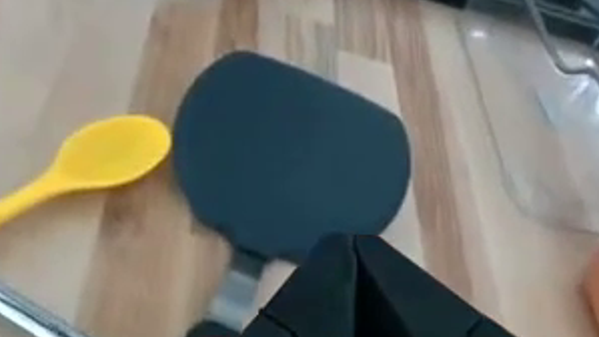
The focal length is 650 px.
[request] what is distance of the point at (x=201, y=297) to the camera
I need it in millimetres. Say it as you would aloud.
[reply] Three hundred six millimetres.
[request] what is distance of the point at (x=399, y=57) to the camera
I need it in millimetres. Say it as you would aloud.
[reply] Four hundred ninety-one millimetres.
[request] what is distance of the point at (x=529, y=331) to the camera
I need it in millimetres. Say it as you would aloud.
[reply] Three hundred fifty-seven millimetres.
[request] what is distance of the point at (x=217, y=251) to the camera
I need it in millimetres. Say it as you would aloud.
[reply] Three hundred twenty-six millimetres.
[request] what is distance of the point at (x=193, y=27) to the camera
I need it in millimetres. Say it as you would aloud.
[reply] Four hundred thirty-six millimetres.
